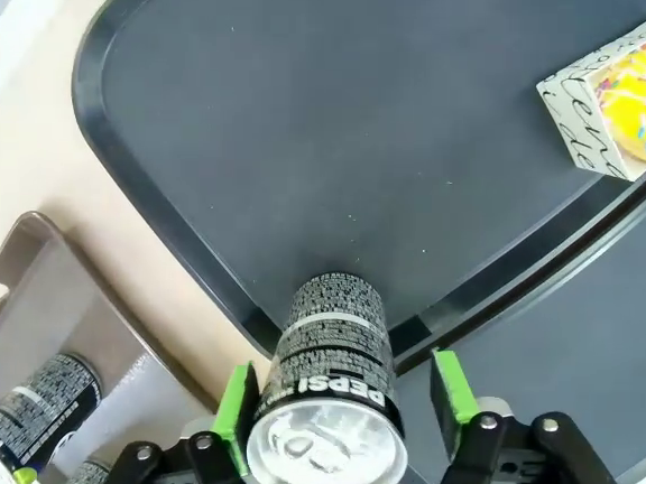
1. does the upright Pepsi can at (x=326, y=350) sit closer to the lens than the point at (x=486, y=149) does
yes
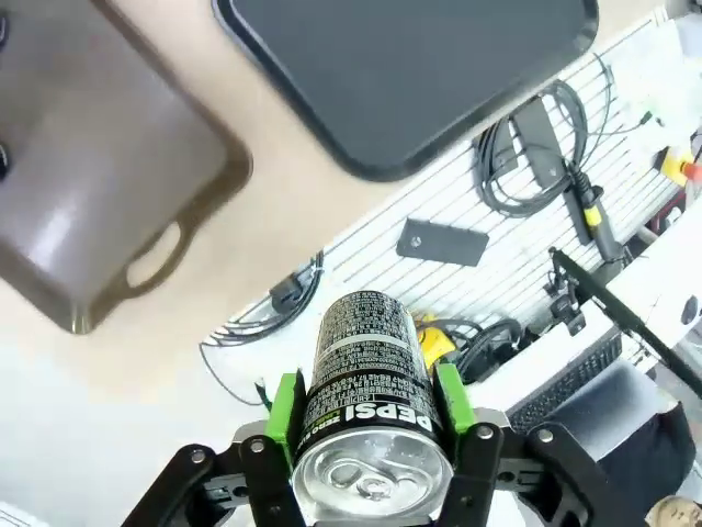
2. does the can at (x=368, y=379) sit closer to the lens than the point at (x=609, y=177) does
yes
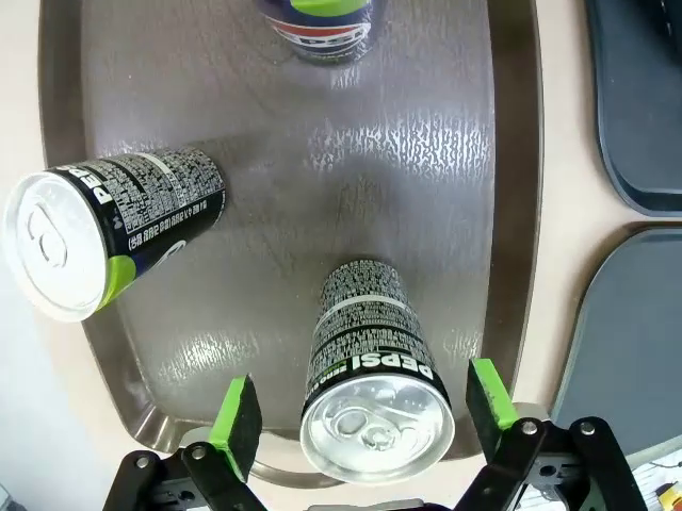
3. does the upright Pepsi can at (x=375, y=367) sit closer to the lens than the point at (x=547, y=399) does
yes
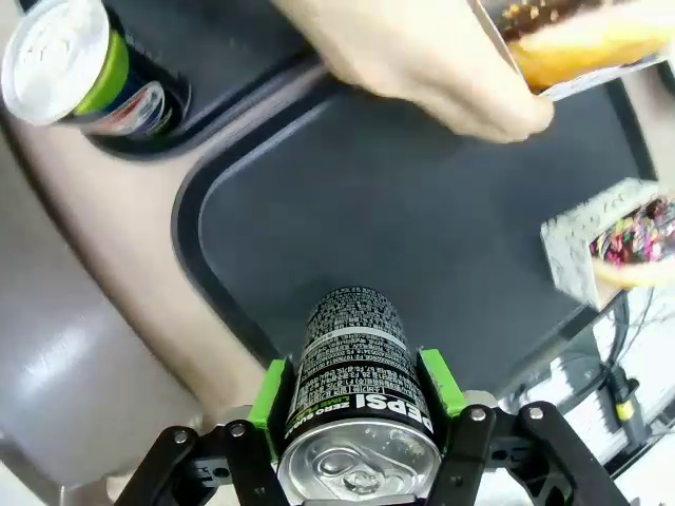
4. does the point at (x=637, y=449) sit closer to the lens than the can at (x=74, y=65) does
no
